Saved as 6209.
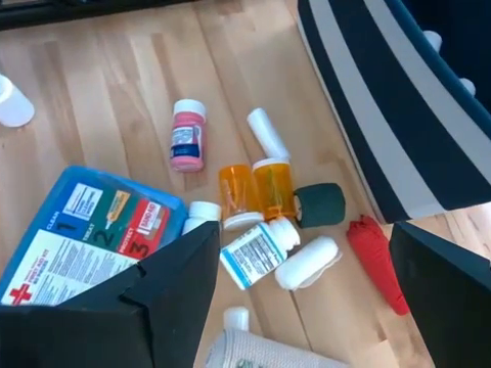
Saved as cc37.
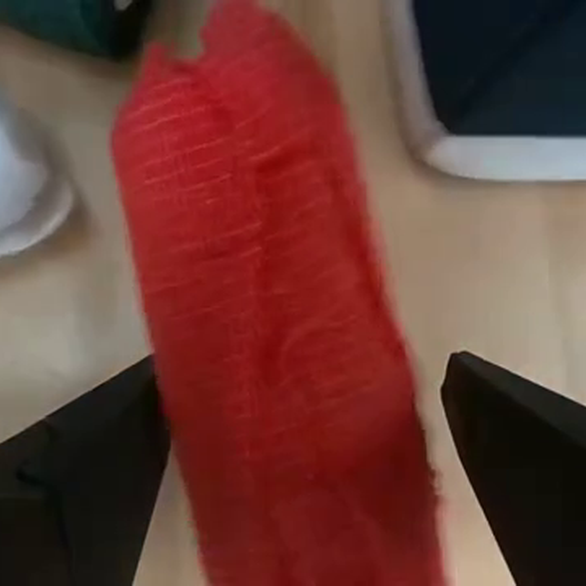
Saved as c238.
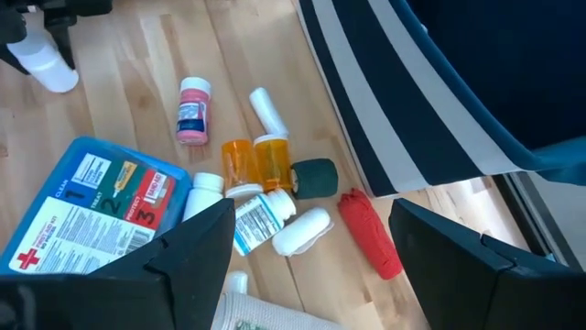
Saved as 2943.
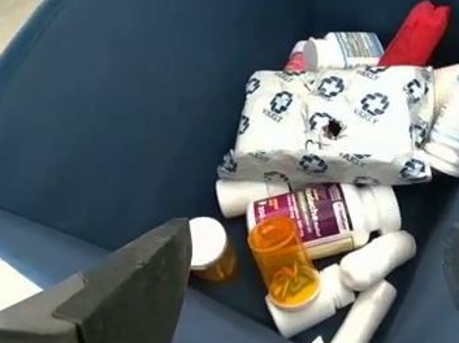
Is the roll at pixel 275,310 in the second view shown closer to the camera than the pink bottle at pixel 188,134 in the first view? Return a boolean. true
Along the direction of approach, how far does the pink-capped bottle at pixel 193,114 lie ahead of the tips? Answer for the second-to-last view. 268 millimeters
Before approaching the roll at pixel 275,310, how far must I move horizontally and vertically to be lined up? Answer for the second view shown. left by 10 millimeters and up by 19 millimeters
